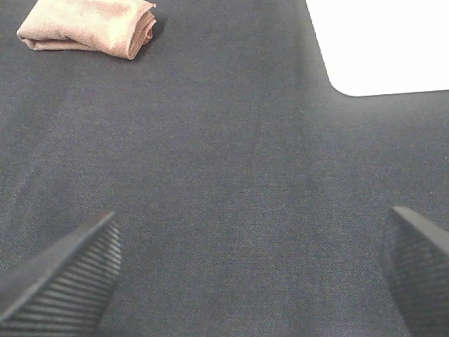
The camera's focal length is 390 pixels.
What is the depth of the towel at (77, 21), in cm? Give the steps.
Actual size ≈ 16.8 cm
Edge pixels: (26, 17), (152, 29)
Size in the image = √((152 - 26)² + (29 - 17)²) = 127 px
Distance = focal length × actual size / size in the image = 390 × 16.8 / 127 = 51.6 cm
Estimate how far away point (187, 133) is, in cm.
44.0
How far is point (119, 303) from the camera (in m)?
0.328
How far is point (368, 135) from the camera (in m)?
0.437
